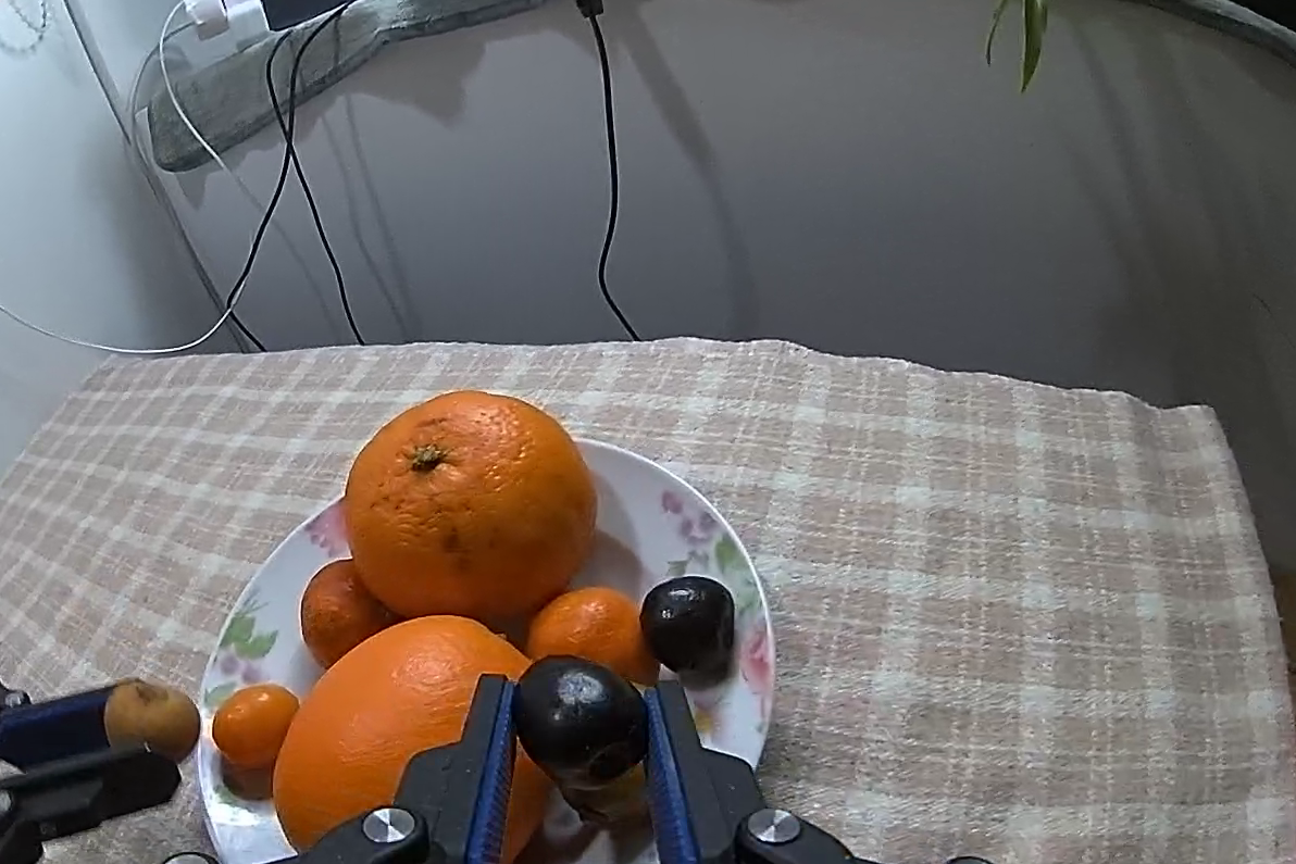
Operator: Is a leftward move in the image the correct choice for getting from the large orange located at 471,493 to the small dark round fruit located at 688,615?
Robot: no
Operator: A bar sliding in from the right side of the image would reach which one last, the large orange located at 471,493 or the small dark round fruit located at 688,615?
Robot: the large orange
